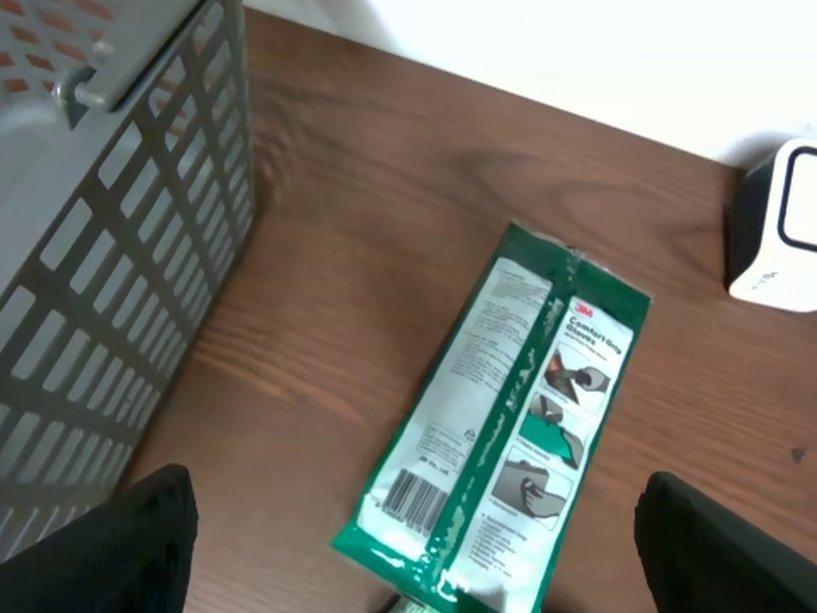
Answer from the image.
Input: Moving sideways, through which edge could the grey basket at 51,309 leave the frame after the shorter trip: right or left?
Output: Left
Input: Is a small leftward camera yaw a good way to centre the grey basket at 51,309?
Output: Yes
